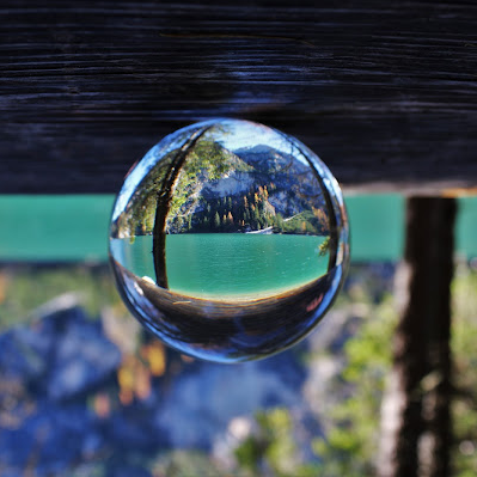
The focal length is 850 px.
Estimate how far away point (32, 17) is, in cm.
22.7
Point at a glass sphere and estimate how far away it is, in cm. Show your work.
Position in the image: (230, 239)
Edge pixels: (225, 361), (234, 120)
Apparent size = √((234 - 225)² + (361 - 120)²) = 241 px
Physical size ≈ 8.0 cm
Depth = focal length · physical size / apparent size = 850 · 8.0 / 241 = 28.2 cm
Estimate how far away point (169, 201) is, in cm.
27.9
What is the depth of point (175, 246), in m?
0.278
